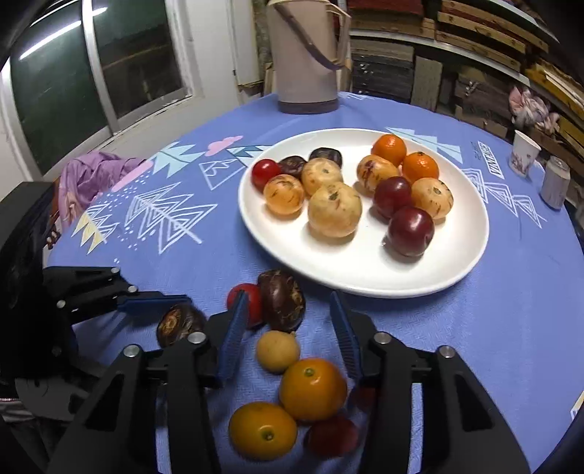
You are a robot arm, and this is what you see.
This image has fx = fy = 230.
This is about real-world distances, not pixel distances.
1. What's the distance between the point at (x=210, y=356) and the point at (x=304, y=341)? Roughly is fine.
0.08m.
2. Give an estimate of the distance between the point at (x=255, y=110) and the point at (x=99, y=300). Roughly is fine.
0.56m.
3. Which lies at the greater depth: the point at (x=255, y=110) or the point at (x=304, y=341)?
The point at (x=255, y=110).
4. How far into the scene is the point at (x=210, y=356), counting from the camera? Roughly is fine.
0.07m.
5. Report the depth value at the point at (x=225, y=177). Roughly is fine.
0.30m.
